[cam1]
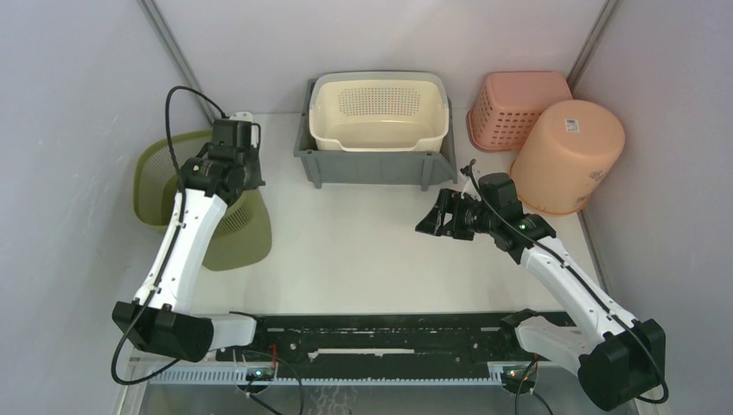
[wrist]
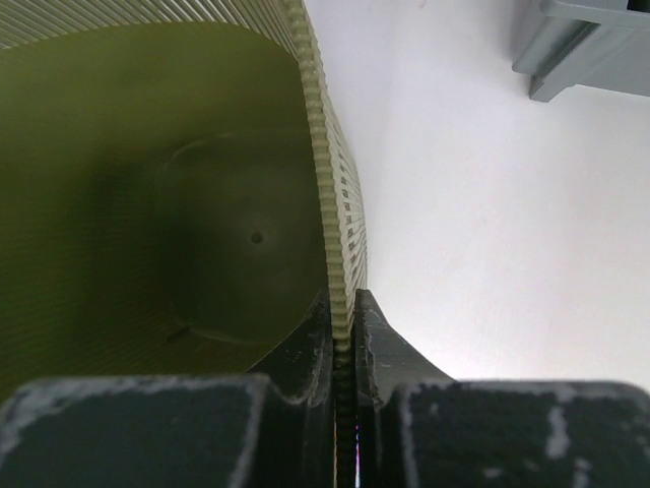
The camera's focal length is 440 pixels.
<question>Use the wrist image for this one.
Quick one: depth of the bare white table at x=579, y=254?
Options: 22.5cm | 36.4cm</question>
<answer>36.4cm</answer>
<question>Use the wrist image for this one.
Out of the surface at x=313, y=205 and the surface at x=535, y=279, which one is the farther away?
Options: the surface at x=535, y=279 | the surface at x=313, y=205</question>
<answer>the surface at x=535, y=279</answer>
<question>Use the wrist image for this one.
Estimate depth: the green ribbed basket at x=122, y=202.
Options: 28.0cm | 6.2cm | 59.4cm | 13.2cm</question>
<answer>28.0cm</answer>
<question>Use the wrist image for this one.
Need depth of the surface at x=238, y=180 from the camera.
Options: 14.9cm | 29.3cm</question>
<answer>29.3cm</answer>
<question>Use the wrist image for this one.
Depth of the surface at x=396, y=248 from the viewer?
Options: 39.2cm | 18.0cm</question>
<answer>39.2cm</answer>
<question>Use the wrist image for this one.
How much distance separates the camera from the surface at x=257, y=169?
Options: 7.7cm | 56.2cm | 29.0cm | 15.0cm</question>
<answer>29.0cm</answer>
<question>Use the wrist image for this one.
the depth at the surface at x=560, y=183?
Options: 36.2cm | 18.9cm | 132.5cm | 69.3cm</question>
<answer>36.2cm</answer>
